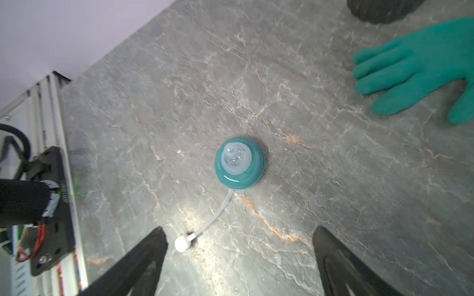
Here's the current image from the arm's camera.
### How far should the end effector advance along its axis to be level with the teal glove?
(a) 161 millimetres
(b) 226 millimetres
(a)

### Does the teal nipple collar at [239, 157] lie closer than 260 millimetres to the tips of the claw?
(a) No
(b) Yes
(b)

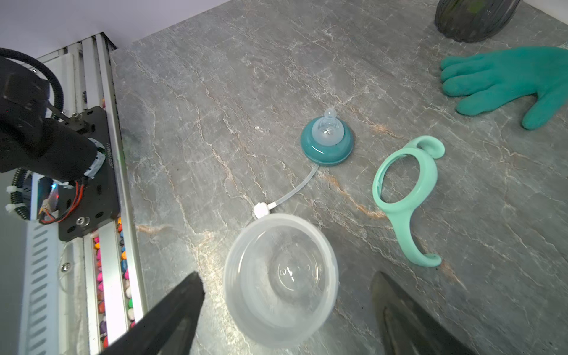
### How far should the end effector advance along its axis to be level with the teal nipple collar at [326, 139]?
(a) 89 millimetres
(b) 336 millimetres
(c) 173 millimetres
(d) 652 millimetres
(c)

